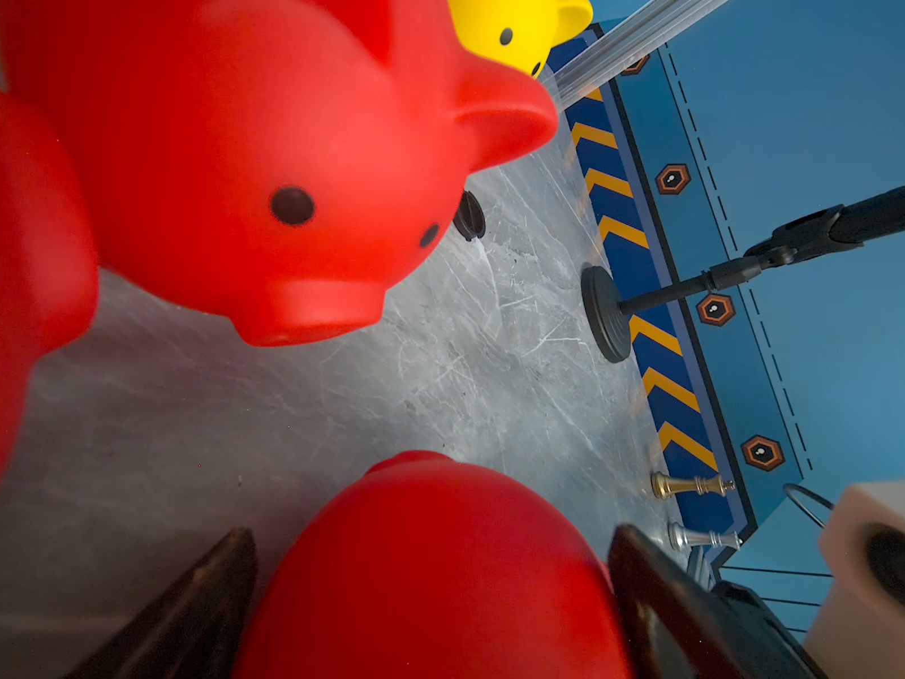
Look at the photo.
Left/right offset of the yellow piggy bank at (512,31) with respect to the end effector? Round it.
right 4 cm

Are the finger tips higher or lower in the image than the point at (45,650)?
higher

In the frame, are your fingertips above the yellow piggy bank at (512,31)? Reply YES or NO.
NO

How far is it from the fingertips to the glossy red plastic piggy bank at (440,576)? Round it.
2 cm

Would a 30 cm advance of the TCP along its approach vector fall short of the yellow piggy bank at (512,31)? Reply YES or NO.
NO

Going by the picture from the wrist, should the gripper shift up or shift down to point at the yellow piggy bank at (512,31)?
up

